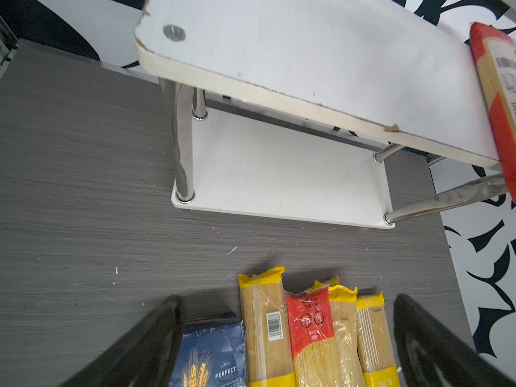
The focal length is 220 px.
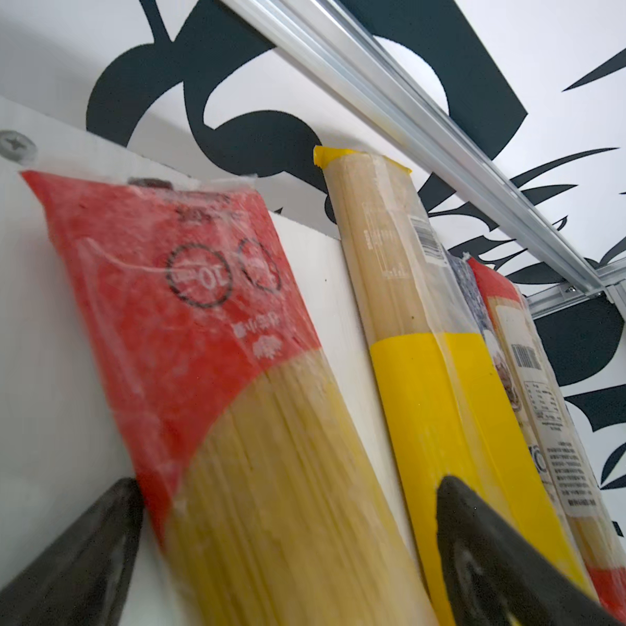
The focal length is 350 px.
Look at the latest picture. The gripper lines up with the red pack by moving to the left.
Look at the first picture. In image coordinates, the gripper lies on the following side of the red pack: left.
